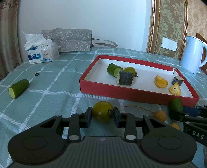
**Looking at the picture, what's the actual width of the green tomato at 102,111?**
The real width of the green tomato at 102,111 is roughly 2.3 cm.

